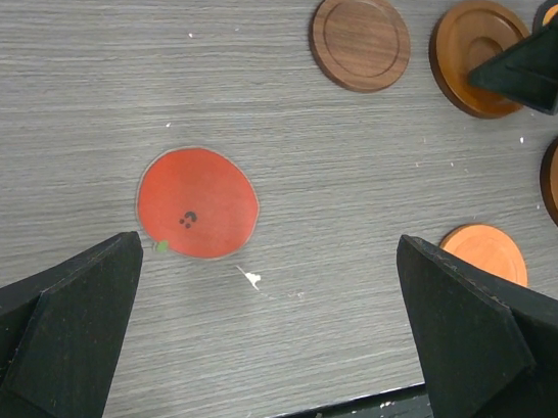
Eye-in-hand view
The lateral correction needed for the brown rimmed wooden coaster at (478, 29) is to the right.
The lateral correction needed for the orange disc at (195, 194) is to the left.
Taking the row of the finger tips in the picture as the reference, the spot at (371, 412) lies below it.
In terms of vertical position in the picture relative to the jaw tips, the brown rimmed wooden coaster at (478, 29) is further up.
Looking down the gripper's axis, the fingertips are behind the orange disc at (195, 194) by 12 centimetres.
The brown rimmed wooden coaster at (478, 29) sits 39 centimetres from the camera.
